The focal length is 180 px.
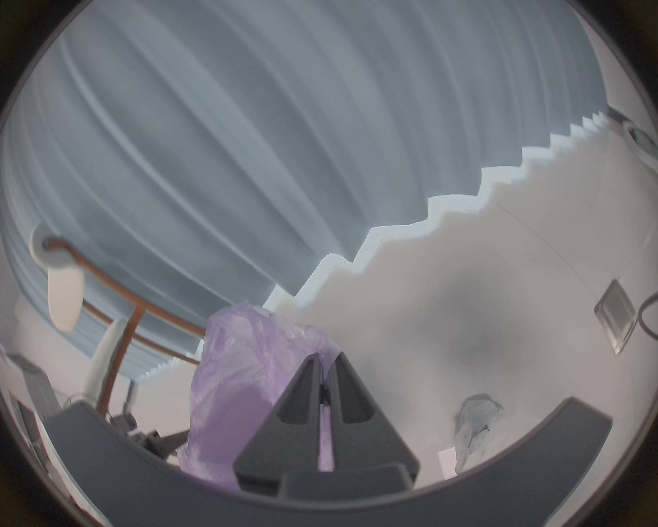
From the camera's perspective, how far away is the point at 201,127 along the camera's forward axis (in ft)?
0.849

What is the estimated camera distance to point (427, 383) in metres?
0.260

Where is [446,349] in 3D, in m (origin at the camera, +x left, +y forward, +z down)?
(-0.220, 0.276, 0.160)

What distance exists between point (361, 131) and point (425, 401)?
0.523 meters

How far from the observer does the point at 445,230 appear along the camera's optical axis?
41.2 centimetres

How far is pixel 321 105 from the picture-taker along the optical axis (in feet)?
0.887

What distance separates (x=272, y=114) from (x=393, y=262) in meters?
0.435

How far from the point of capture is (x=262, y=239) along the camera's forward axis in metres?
0.439

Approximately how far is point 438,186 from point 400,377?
467 mm

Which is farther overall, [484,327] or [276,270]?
[276,270]

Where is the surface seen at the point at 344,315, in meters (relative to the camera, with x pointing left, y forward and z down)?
(-0.040, 0.448, 0.133)

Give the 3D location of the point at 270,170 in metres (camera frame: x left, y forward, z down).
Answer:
(0.127, 0.354, -0.205)

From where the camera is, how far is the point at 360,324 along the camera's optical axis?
41.0cm

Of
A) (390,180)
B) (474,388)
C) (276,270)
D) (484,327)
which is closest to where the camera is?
(474,388)

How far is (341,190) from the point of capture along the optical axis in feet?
1.351

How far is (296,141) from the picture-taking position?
0.308m

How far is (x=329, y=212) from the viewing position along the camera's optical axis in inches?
15.98

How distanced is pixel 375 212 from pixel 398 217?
0.067 metres

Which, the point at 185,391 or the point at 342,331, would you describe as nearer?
the point at 342,331

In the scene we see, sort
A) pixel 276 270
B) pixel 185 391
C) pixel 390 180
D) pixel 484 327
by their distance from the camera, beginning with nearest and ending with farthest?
1. pixel 484 327
2. pixel 390 180
3. pixel 276 270
4. pixel 185 391

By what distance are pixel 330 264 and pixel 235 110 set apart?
473mm

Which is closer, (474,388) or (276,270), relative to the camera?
(474,388)

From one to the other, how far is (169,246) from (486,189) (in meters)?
0.864
